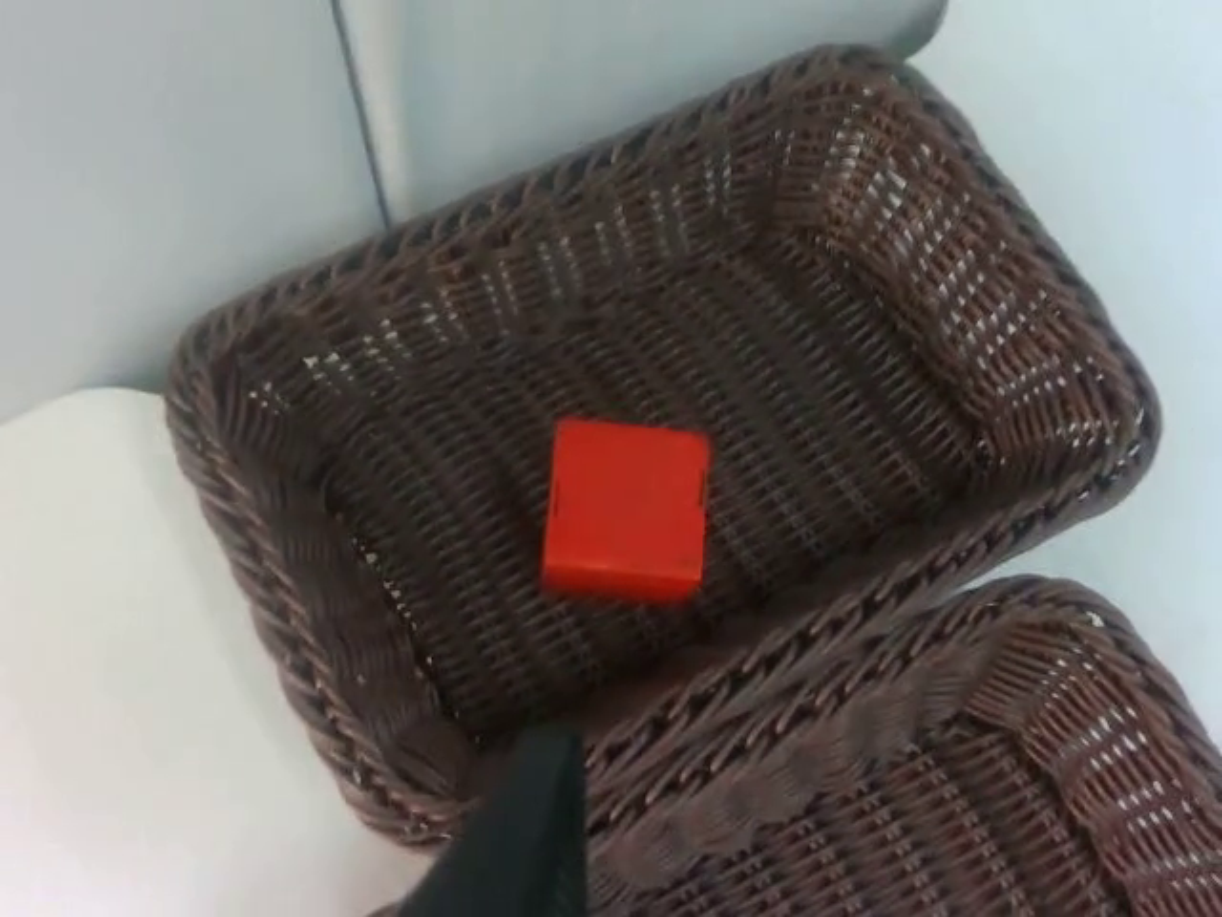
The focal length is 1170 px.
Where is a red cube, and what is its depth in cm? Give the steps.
Position in the image: (625, 514)
Edges: (619, 596), (636, 427)
Apparent size = sqrt((636 - 619)**2 + (596 - 427)**2) = 170 px
Actual size ~ 5.5 cm
Depth = focal length * actual size / apparent size = 1170 * 5.5 / 170 = 37.9 cm
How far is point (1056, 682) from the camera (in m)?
0.386
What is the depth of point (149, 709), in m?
0.408
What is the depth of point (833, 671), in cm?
36.2
